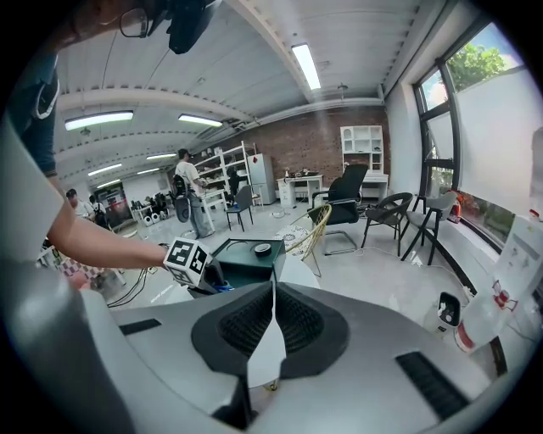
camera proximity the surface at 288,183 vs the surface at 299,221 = surface at 299,221
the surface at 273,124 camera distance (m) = 3.7
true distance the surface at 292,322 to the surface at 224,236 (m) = 2.7
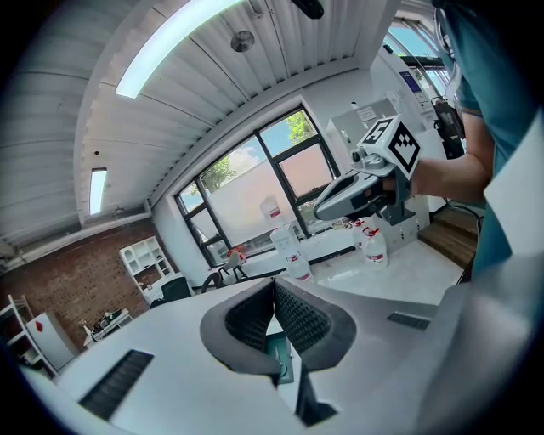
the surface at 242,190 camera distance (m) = 2.7
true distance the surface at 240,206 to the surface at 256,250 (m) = 1.1
